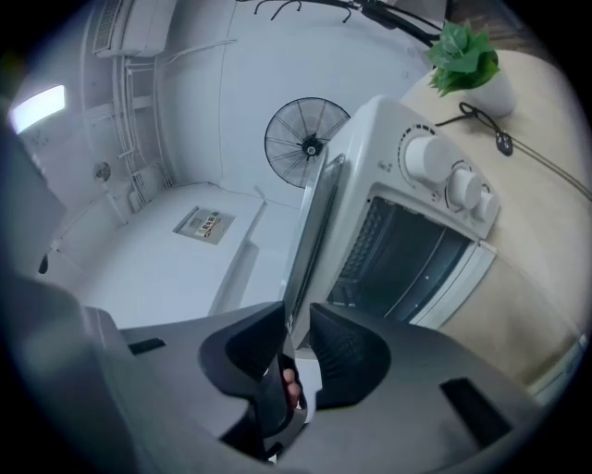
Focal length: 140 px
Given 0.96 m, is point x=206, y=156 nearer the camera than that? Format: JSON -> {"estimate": false}
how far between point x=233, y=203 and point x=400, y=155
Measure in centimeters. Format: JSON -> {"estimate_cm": 184.4}
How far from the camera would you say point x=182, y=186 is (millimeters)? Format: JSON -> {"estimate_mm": 1765}
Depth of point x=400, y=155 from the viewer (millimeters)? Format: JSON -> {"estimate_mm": 87}
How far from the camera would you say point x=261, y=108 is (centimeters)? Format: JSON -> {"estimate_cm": 113.8}
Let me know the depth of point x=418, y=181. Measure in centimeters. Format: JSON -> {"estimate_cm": 9.3}
